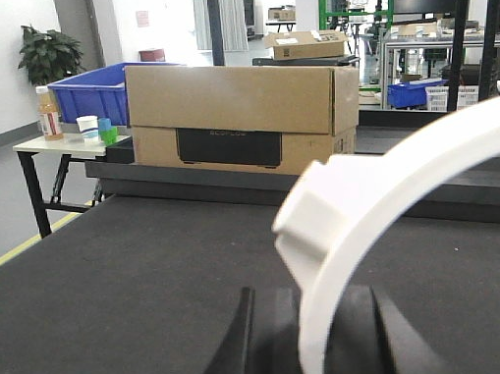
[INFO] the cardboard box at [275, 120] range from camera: 980 millimetres
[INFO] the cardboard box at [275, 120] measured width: 212 millimetres
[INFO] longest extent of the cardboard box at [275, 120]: 490 millimetres
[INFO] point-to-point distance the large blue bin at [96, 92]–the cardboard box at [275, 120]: 972 millimetres
